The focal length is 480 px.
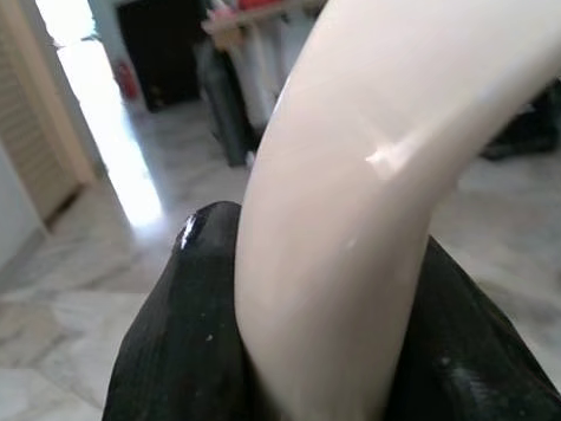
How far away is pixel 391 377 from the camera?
62 mm

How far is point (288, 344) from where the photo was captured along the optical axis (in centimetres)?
5.5

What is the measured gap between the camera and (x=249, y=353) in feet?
0.192

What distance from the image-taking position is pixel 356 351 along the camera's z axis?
0.056m

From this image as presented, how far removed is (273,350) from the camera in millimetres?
56

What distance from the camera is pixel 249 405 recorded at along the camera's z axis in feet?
0.195

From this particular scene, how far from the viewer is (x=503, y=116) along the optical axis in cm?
6.3

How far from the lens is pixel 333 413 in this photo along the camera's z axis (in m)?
0.060

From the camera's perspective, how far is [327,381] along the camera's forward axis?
57 mm

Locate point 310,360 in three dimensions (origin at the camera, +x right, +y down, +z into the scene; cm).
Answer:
(0.3, 1.7, 5.6)

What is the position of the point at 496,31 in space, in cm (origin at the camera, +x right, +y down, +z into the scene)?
(2.5, -2.1, 6.0)
